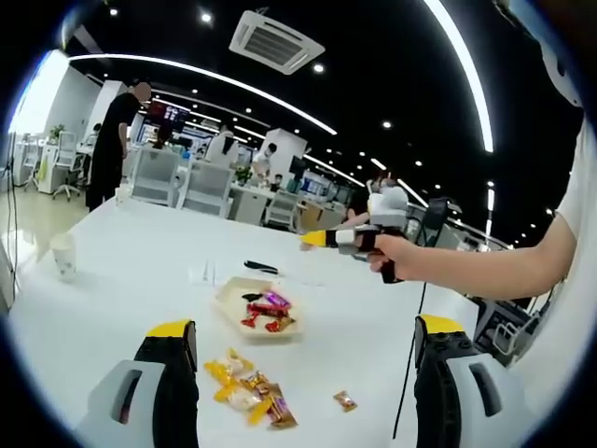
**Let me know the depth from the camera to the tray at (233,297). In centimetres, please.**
43.0

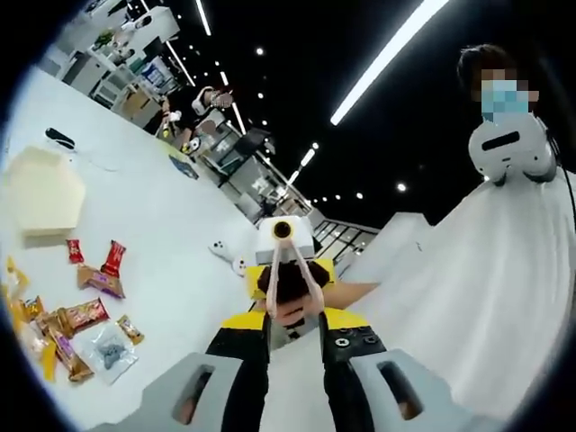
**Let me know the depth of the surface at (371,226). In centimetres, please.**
522.3

